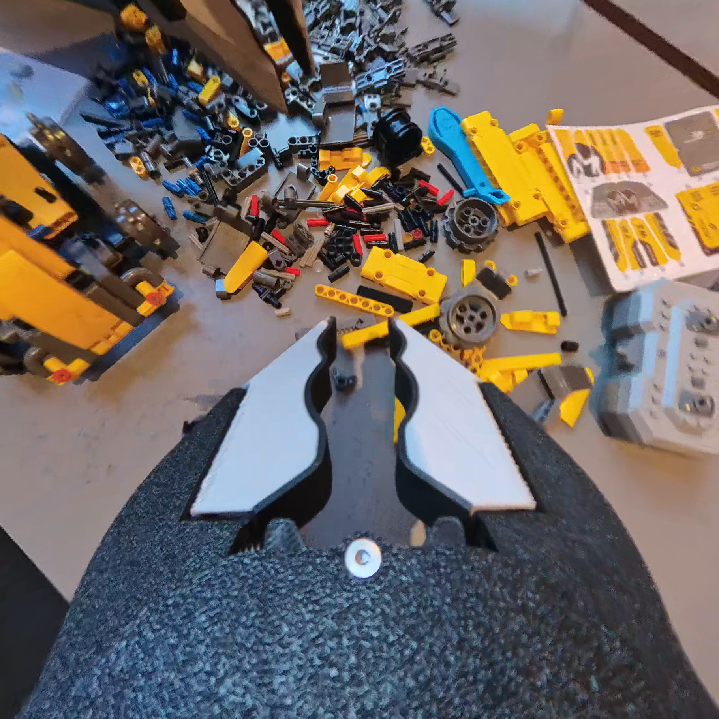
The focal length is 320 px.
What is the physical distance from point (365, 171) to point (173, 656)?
0.845ft

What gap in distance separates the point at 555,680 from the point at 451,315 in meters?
0.174

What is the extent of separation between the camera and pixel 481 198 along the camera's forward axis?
8.82 inches

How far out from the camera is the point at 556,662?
41 mm

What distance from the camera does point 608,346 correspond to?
0.219 metres

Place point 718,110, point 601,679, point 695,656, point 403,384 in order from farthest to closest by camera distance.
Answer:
point 718,110 → point 695,656 → point 403,384 → point 601,679

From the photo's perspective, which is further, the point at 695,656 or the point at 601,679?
the point at 695,656

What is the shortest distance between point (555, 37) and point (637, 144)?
0.384 feet

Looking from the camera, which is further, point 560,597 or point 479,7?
point 479,7

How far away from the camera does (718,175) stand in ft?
0.786

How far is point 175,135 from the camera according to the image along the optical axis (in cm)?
23.3

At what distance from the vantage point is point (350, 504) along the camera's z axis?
20.2cm

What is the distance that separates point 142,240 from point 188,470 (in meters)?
0.186

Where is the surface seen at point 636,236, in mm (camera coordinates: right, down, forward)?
(200, -88, 222)

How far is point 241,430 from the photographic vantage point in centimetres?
8.1

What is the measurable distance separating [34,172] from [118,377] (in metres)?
0.128

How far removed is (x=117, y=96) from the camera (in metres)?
0.241

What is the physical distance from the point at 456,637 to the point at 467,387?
62mm

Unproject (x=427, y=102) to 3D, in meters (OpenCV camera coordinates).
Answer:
(0.055, -0.205, 0.248)

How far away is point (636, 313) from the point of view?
194 mm

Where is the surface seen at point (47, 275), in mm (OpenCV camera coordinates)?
(-150, -41, 158)

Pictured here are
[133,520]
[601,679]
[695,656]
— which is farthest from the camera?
[695,656]

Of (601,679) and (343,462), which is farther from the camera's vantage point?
(343,462)
